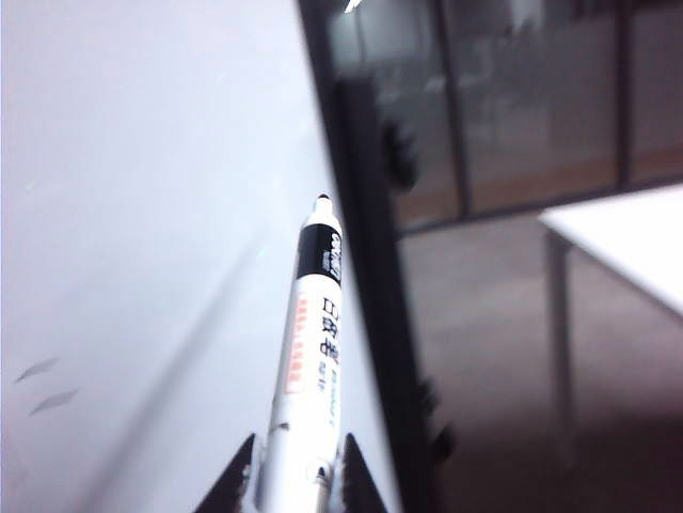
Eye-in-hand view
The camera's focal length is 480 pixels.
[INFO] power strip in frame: 0.
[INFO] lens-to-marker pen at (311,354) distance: 11 cm.
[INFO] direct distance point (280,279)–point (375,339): 8 cm.
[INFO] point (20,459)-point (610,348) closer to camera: Point (20,459).
